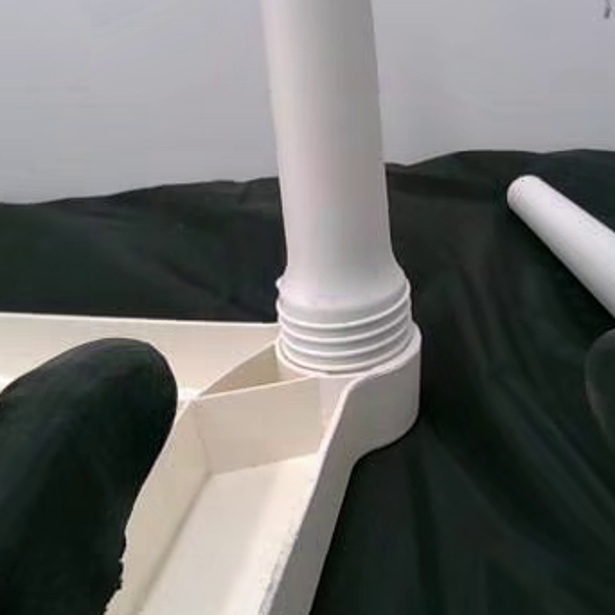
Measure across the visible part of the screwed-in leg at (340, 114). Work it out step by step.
True size ≈ 3.4 cm
Opposite edges: (274, 119), (380, 112)
Size in the image = √((380 − 274)² + (119 − 112)²) = 106 px
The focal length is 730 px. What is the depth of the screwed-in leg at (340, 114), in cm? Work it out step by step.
Distance = focal length × true size ÷ size in the image = 730 × 3.4 ÷ 106 = 23.4 cm
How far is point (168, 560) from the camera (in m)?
0.242
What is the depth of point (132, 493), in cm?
8.6
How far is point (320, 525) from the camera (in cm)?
22.1
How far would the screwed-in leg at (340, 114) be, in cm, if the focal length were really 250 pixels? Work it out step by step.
Distance = focal length × true size ÷ size in the image = 250 × 3.4 ÷ 106 = 8.0 cm
